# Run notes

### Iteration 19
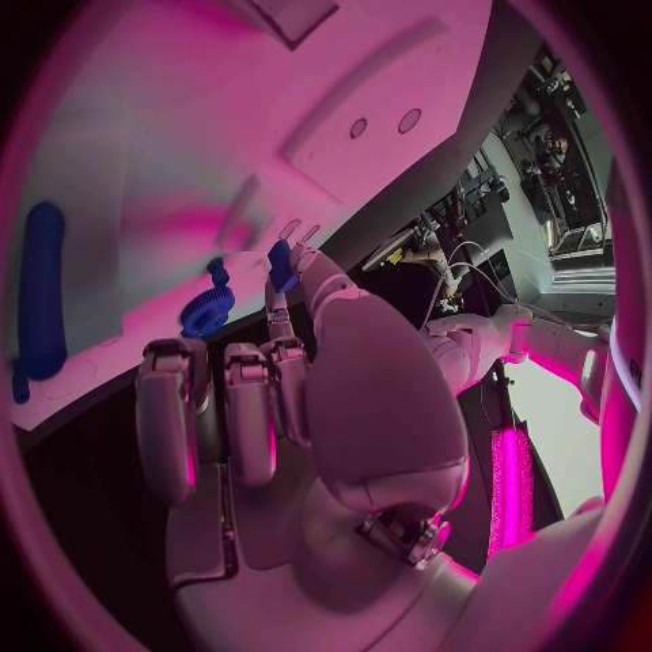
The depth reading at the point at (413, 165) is 175 mm.

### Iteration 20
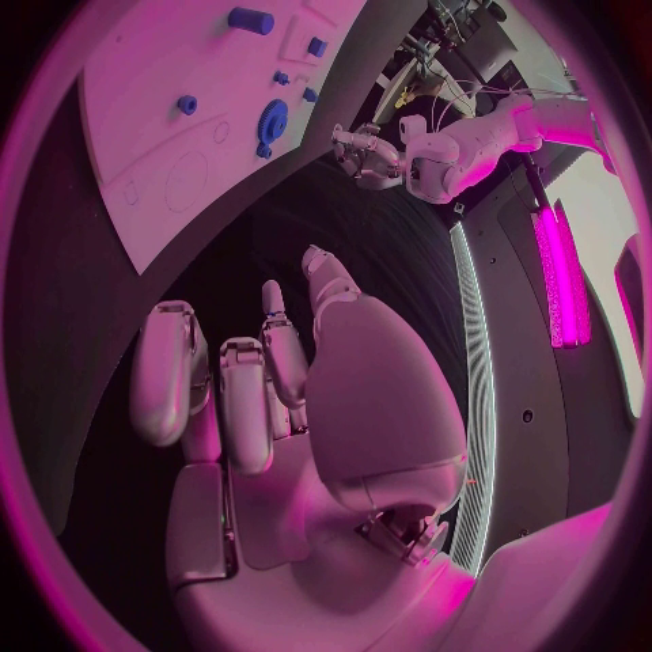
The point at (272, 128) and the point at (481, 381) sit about 1640 mm from each other.
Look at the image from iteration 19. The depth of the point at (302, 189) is 114 mm.
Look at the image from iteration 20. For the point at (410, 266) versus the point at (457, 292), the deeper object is the point at (457, 292).
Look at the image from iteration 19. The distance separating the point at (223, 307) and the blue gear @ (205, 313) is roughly 19 mm.
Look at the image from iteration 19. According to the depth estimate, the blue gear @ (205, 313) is 159 mm from the camera.
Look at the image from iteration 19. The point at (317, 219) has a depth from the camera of 162 mm.
